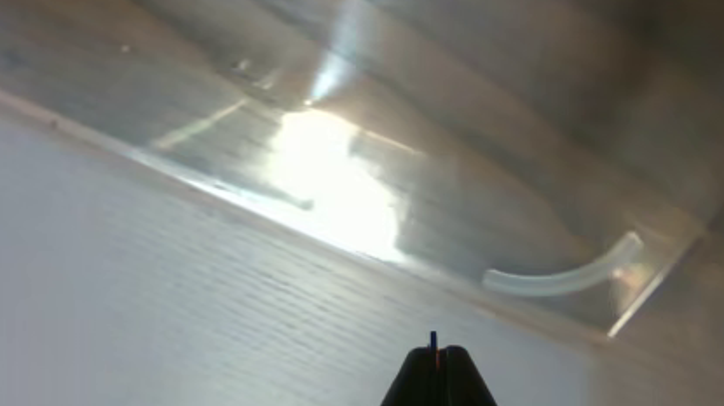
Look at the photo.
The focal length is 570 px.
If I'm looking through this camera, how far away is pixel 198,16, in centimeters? ~12.8 cm.
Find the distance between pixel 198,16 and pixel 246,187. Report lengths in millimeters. ~43 mm.
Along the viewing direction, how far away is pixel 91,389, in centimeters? ~20.8 cm.
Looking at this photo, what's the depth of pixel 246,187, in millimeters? ~148 mm.
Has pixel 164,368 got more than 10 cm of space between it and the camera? Yes.
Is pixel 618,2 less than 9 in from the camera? Yes.
